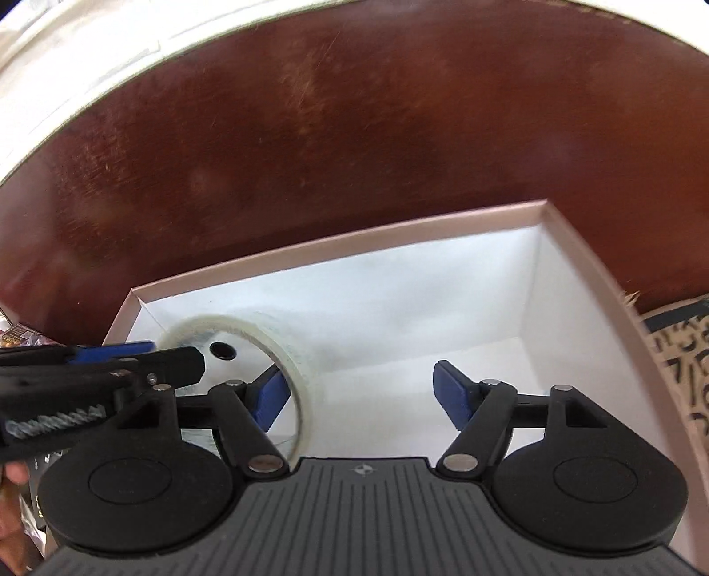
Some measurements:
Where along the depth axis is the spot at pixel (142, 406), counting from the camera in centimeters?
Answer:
7.3
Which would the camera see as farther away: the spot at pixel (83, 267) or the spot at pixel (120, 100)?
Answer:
spot at pixel (83, 267)
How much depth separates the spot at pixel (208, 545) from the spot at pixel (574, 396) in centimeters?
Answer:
4.1
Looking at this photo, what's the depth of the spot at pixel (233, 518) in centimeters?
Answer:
4.1
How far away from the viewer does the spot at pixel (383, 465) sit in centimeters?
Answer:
5.7
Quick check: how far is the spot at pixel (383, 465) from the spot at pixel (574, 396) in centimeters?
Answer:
6.0
